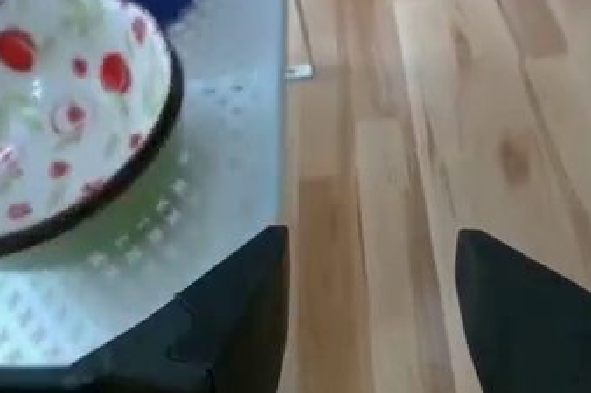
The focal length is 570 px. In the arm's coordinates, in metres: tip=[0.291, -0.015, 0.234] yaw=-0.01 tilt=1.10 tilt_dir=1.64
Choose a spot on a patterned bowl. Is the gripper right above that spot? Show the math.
Patterned bowl: pixel (2, 123)
Where the gripper would land: below the picture
Offset right in the picture ≈ -0.164 m
Offset up in the picture ≈ 0.117 m
Picture right, in the arm's axes = (cos(yaw), sin(yaw)) = (cos(-0.01), sin(-0.01)) = (1.000, -0.010)
Picture up, in the arm's axes = (-sin(yaw), cos(yaw)) = (0.010, 1.000)
Move = offset right × picture right + offset up × picture up = -0.164 × (1.000, -0.010) + 0.117 × (0.010, 1.000) = (-0.163, 0.119) m
Goal = tip + move = (0.291, -0.015) + (-0.163, 0.119) = (0.128, 0.104) m
Distance to move = √((-0.163)² + 0.119²) = 0.202 m
Lined up (within 0.02 m)? 0.202 ≥ 0.02, so no
